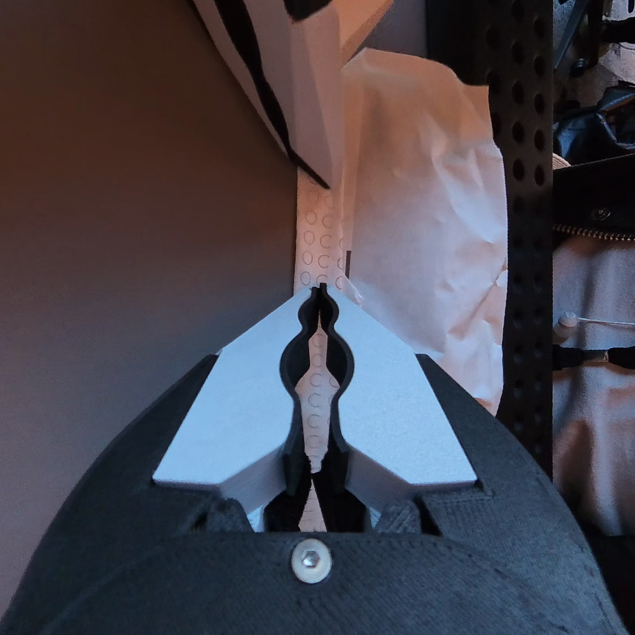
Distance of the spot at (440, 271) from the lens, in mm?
It's 140 mm away.
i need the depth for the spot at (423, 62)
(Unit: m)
Looks like 0.158 m.
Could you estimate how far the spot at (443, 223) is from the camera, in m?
About 0.143 m from the camera.
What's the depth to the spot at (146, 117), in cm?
About 12.0 cm from the camera.
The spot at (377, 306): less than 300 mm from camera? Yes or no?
yes
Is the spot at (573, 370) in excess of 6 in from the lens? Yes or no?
yes
